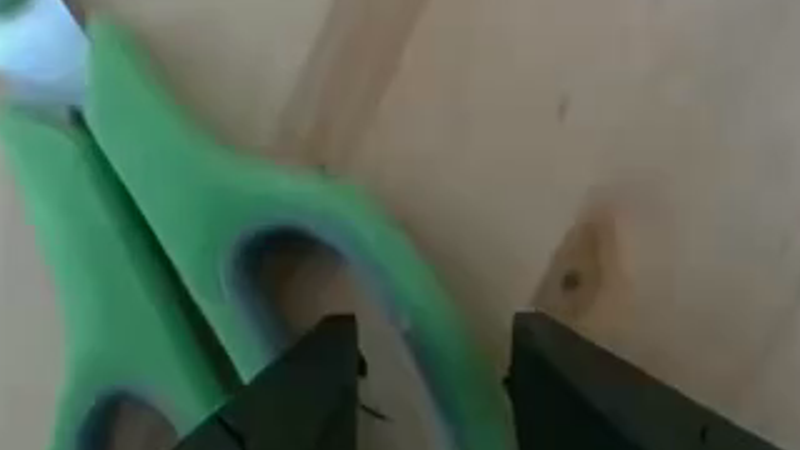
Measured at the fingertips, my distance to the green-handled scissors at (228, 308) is 30 millimeters.
